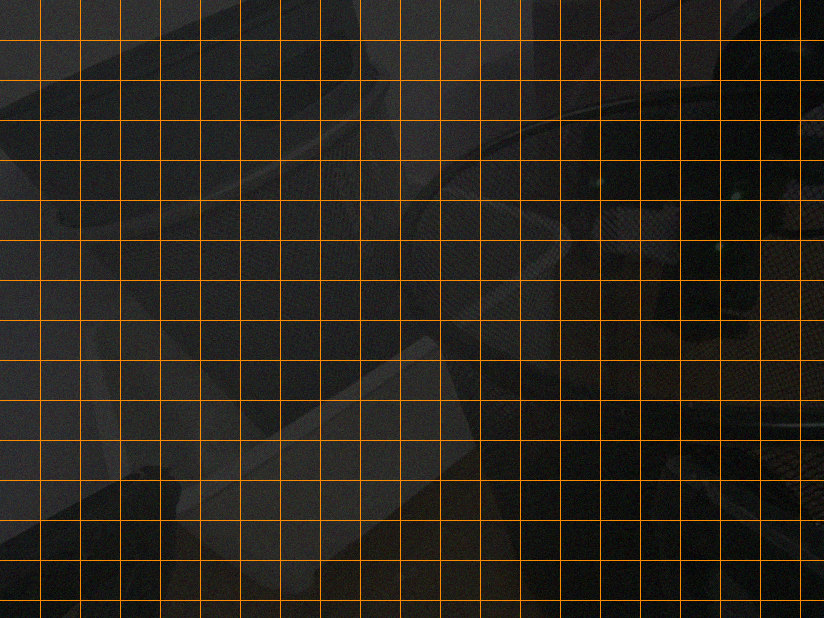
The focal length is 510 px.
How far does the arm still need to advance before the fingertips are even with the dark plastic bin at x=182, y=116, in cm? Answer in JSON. {"estimate_cm": 17.2}
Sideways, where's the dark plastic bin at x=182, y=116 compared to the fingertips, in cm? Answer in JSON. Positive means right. {"right_cm": -10.4}
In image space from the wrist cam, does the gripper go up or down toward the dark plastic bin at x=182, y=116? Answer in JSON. {"estimate": "up"}
